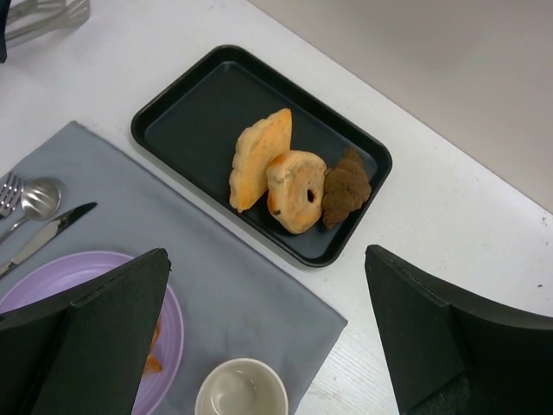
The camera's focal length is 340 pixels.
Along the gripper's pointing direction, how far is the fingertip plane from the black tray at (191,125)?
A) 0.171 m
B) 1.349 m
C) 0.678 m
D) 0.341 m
D
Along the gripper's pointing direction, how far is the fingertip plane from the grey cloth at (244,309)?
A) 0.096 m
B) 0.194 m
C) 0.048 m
A
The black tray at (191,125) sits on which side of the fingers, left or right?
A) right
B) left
B
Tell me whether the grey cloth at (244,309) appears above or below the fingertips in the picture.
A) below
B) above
A
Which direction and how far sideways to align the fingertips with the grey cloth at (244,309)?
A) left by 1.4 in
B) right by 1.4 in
A
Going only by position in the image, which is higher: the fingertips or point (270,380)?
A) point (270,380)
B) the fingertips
B
